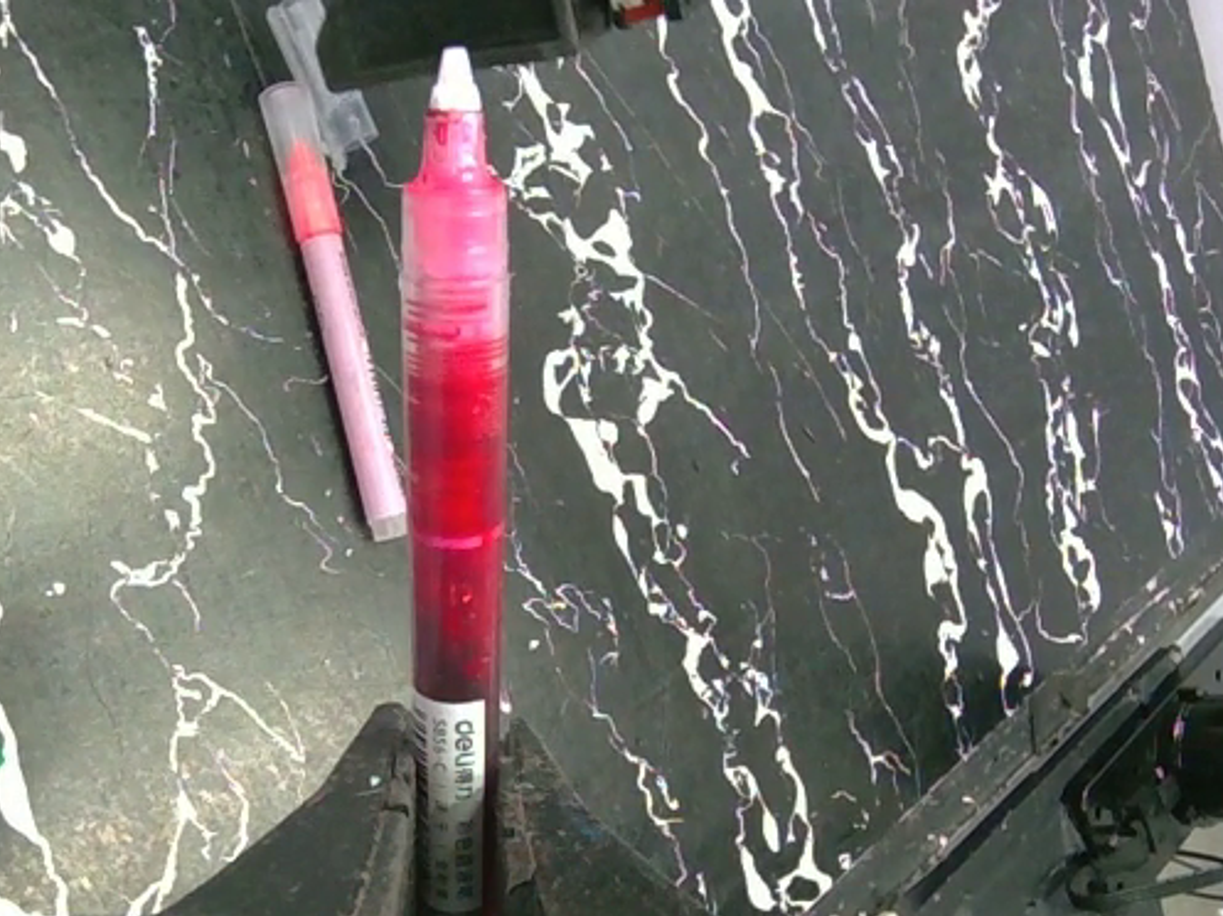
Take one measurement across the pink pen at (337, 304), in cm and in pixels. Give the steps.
Physical span ≈ 12.1 cm
Opposite edges: (281, 83), (396, 537)
Span in pixels = sqrt((396 - 281)^2 + (537 - 83)^2) = 468 px
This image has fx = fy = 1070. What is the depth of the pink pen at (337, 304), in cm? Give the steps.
Depth = focal length * physical span / span in pixels = 1070 * 12.1 / 468 = 27.7 cm
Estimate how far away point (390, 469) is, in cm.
28.4
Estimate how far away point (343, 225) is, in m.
0.291
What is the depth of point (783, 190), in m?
0.393
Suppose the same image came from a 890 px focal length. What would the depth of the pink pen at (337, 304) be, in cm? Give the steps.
Depth = focal length * physical span / span in pixels = 890 * 12.1 / 468 = 23.0 cm
